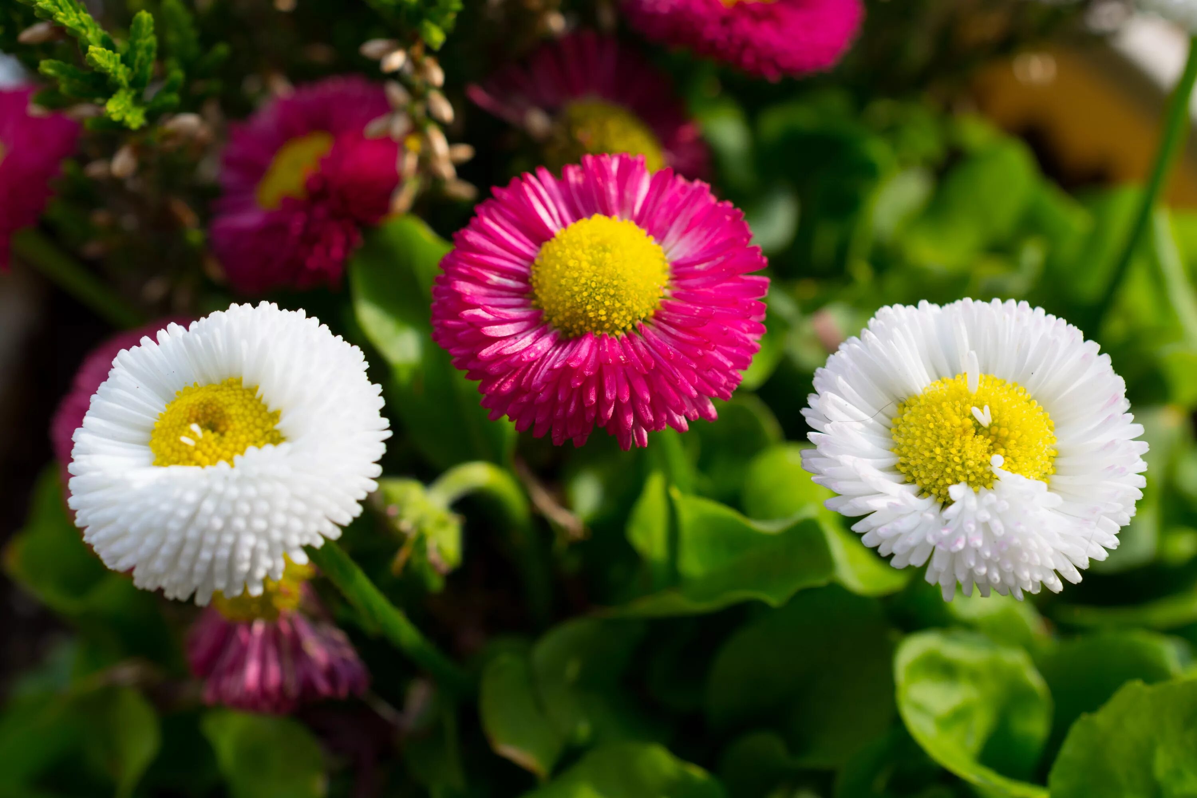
The white daisy flower at pixel 977,445 lies at roughly 12.8 cm from the camera.
The magenta daisy flower at pixel 602,301 is roughly 3.5 cm across.
The magenta daisy flower at pixel 602,301 appears at a camera distance of 13.8 cm.
The white daisy flower at pixel 977,445 is roughly 3.3 cm across.
Comparing the green leaf at pixel 413,346 with the yellow disc floret at pixel 971,434, the nearer to the camera is the yellow disc floret.
The real-world width of the yellow disc floret at pixel 971,434 is close to 1.6 cm.
